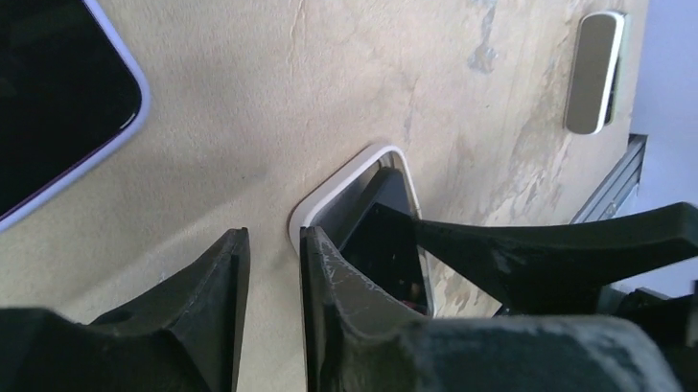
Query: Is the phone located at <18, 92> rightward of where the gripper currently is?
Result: nope
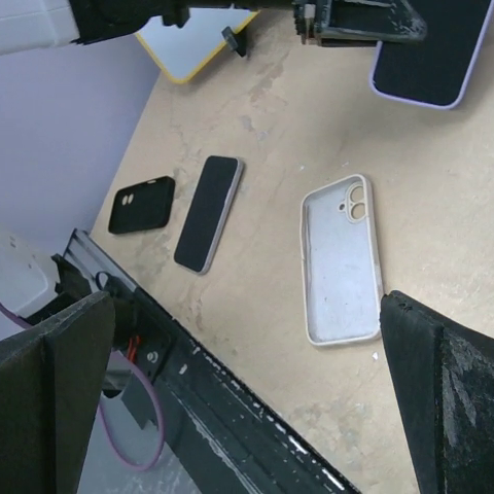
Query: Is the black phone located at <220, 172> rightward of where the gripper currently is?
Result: nope
